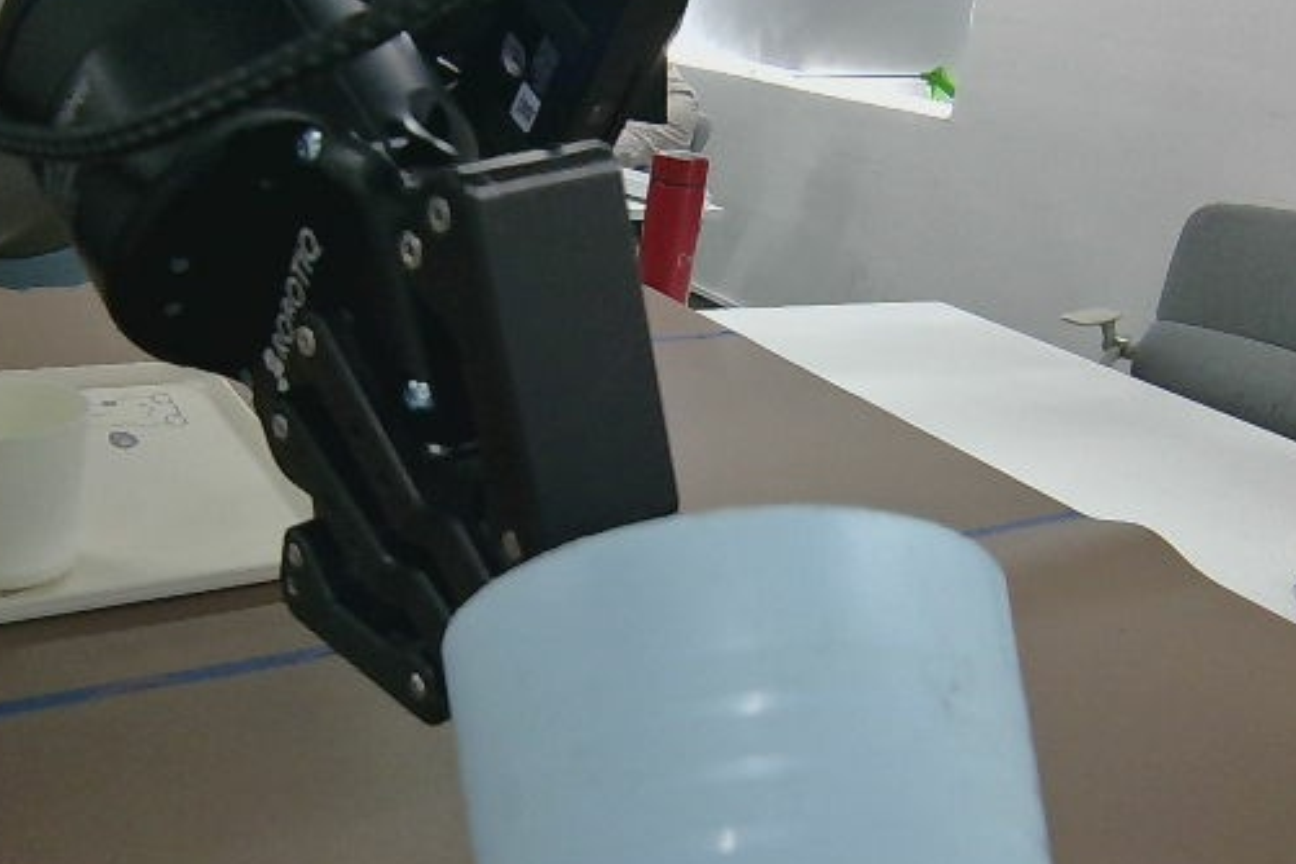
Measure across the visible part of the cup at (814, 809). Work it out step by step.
Actual span ≈ 7.6 cm
Endpoints: (476, 859), (1039, 776)
Span in pixels = √((1039 − 476)² + (859 − 776)²) = 569 px
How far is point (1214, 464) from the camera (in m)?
1.269
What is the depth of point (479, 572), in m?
0.212
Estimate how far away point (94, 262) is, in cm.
22.7
